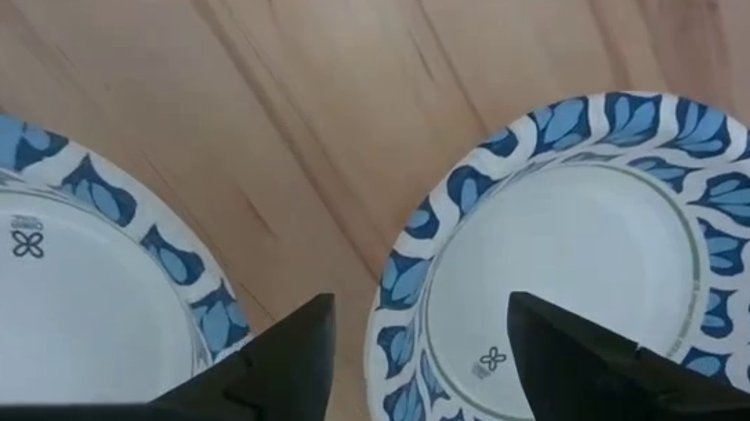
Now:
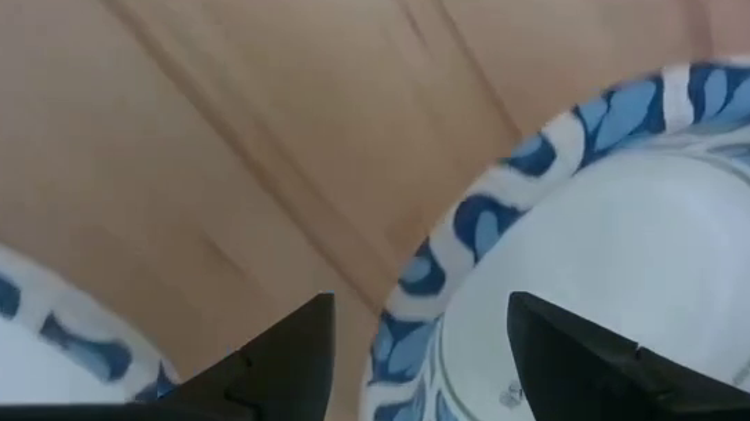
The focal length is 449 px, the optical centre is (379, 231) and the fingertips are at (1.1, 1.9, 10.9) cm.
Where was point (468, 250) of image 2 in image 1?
[456, 208]
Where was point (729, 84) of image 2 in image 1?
[631, 107]
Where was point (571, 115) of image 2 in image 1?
[528, 117]
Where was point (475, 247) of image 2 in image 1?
[461, 207]
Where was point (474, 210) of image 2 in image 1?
[461, 177]
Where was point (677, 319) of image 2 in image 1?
[616, 307]
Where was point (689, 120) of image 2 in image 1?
[606, 130]
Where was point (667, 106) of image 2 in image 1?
[591, 118]
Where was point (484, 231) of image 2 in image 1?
[467, 194]
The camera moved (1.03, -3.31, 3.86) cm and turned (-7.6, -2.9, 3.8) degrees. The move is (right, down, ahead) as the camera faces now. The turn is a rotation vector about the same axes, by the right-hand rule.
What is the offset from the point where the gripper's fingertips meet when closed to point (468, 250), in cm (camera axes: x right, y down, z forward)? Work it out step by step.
Match in image 1: (456, 208)
Lens distortion: small
With the camera's turn undone = (456, 208) rotated by (7.6, 2.9, -3.8) degrees = (477, 141)
Shift in y = 141 - 250 = -109 px
Pixels from centre = 141 - 231 = -90 px
Depth = (focal length * move down - pixels from centre * move ahead) / shift = (449 * (-3.31) - (-90) * 3.86) / (-109) = (-1486.19 - (-347.4)) / (-109) = -1138.79 / (-109) = 10.4 cm
Right of the camera = (x - centre x) * depth / focal length = (468 - 379) * 10.4 / 449 = 2.1 cm
Down from the camera = (y - centre y) * depth / focal length = (250 - 231) * 10.4 / 449 = 0.4 cm
From the fingertips = (right, down, depth) - fingertips = (2.1, 0.4, 10.4) - (1.1, 1.9, 10.9) = (1.0, -1.5, -0.5) cm
Between the fingers? maybe
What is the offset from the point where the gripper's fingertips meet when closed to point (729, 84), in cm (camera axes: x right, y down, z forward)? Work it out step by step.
Match in image 1: (631, 107)
Lens distortion: small
With the camera's turn undone = (631, 107) rotated by (7.6, 2.9, -3.8) degrees = (664, 16)
Shift in y = 16 - 84 = -68 px
Pixels from centre = 16 - 231 = -215 px
Depth = (focal length * move down - pixels from centre * move ahead) / shift = (449 * (-3.31) - (-215) * 3.86) / (-68) = (-1486.19 - (-829.9)) / (-68) = -656.29 / (-68) = 9.7 cm
Right of the camera = (x - centre x) * depth / focal length = (729 - 379) * 9.7 / 449 = 7.6 cm
Down from the camera = (y - centre y) * depth / focal length = (84 - 231) * 9.7 / 449 = -3.2 cm
From the fingertips = (right, down, depth) - fingertips = (7.6, -3.2, 9.7) - (1.1, 1.9, 10.9) = (6.5, -5.1, -1.2) cm
Between the fingers? no
